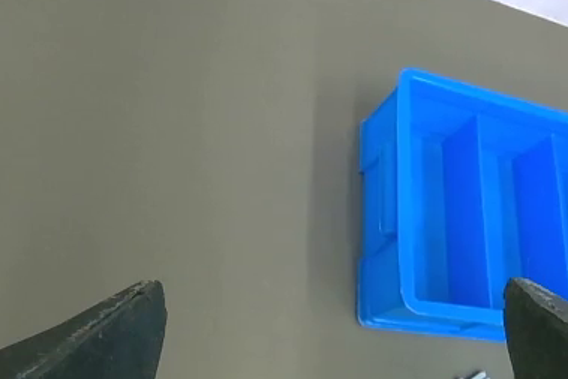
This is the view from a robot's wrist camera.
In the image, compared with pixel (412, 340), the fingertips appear higher.
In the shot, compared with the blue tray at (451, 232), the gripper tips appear lower.
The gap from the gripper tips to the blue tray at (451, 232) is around 0.384 m.
